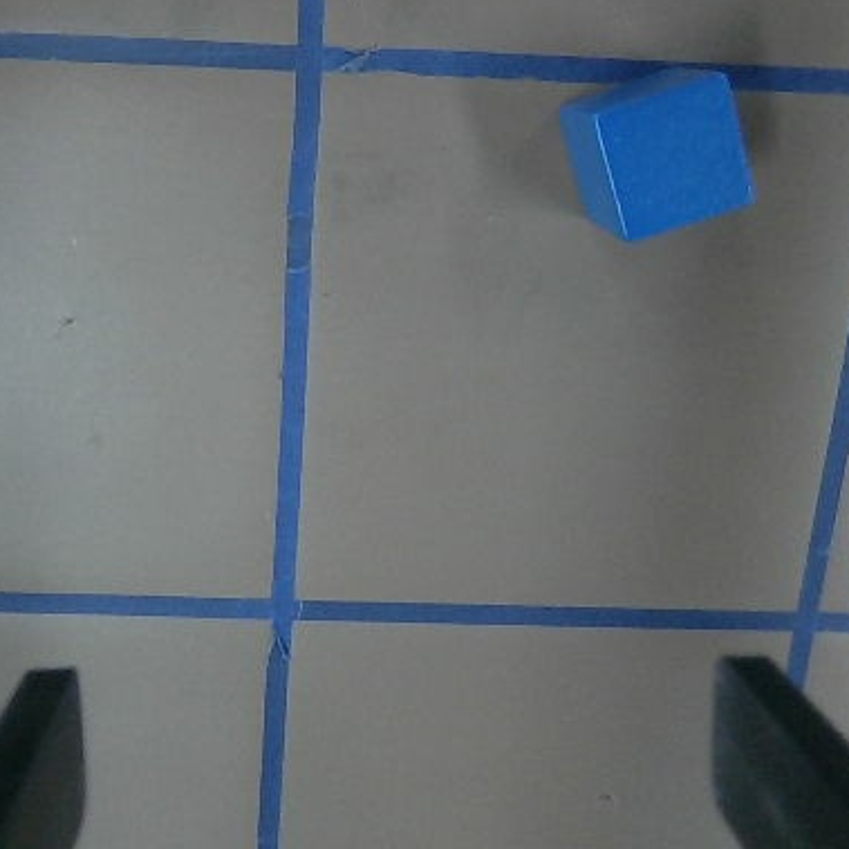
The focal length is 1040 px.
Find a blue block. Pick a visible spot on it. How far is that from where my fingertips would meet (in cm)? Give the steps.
Where the fingertips would meet: pixel (392, 693), depth: about 16.0 cm
Blue block: pixel (655, 144), depth: about 36.7 cm
Forward = object depth - fingertip depth = 36.7 - 16.0 = 20.7 cm
Right of the fingertips: about 10.7 cm
Down from the fingertips: about -11.7 cm
Total distance = sqrt(forward^2 + right^2 + down^2) = sqrt(20.7^2 + 10.7^2 + (-11.7)^2) = 26.1 cm
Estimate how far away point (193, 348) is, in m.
0.433
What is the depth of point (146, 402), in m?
0.438
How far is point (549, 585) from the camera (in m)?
0.465
